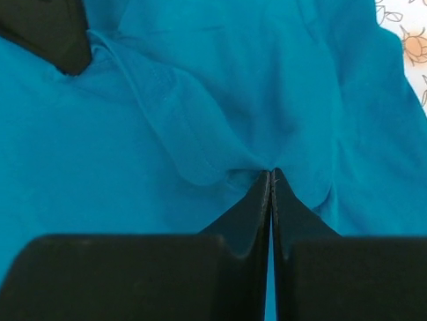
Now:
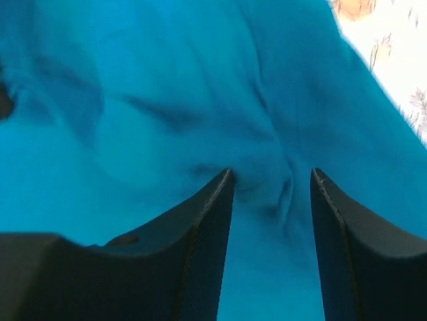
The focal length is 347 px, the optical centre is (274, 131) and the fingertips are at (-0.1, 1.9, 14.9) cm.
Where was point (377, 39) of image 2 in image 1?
out of view
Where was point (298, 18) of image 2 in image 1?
[373, 49]
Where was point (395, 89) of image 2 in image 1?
out of view
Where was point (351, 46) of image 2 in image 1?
[409, 82]
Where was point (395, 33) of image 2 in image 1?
out of view
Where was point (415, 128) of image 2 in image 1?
out of view
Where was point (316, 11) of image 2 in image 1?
[389, 47]
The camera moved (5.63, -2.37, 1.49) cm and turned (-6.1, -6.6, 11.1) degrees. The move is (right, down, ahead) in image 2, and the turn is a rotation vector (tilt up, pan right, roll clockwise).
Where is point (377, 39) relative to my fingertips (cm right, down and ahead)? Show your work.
Same point in image 1: out of view, so can't triangulate
Estimated depth ≈ 18.0 cm
Right of the camera = (x - centre x) × depth / focal length = (377 - 274) × 18.0 / 347 = 5.3 cm
Down from the camera = (y - centre y) × depth / focal length = (39 - 131) × 18.0 / 347 = -4.8 cm
From the fingertips = (right, down, depth) - fingertips = (5.3, -4.8, 18.0) - (-0.1, 1.9, 14.9) = (5.4, -6.7, 3.1) cm
Between the fingers? no
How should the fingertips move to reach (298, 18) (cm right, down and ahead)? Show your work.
Same point in image 1: (373, 49)
Lens distortion: small
With the camera's turn undone = (373, 49) rotated by (6.1, 6.6, -11.1) degrees = (399, -18)
Disparity in x = 399 - 298 = 101 px
Pixels from centre = 399 - 274 = 125 px
Depth = (focal length × move right - pixels from centre × move ahead) / disparity = (347 × 5.63 - 125 × 1.49) / 101 = (1953.61 - 186.25) / 101 = 1767.36 / 101 = 17.5 cm
Right of the camera = (x - centre x) × depth / focal length = (298 - 274) × 17.5 / 347 = 1.2 cm
Down from the camera = (y - centre y) × depth / focal length = (18 - 131) × 17.5 / 347 = -5.7 cm
From the fingertips = (right, down, depth) - fingertips = (1.2, -5.7, 17.5) - (-0.1, 1.9, 14.9) = (1.3, -7.6, 2.6) cm
Between the fingers? no
